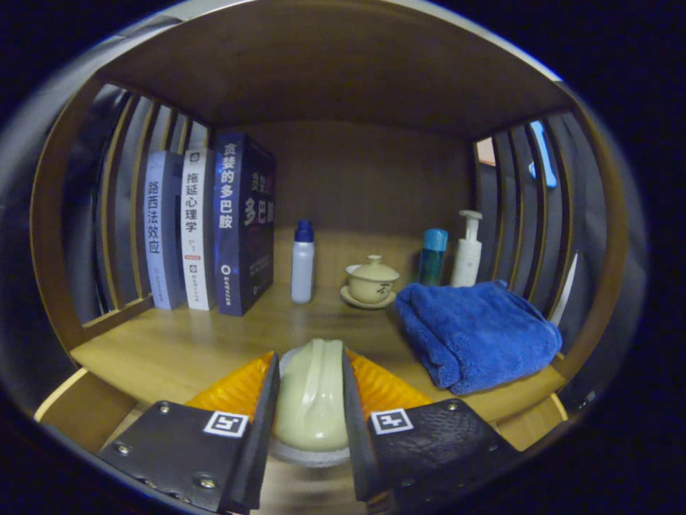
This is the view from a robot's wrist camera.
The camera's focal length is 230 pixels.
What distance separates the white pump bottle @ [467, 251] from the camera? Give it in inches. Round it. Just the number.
14
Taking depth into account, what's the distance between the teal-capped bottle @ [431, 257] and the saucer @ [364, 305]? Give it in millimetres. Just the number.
137
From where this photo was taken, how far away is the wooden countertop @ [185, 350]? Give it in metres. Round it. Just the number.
0.18
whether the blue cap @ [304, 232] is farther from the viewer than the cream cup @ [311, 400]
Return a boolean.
true
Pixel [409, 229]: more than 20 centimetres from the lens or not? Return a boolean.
true
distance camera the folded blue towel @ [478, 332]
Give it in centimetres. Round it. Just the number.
18
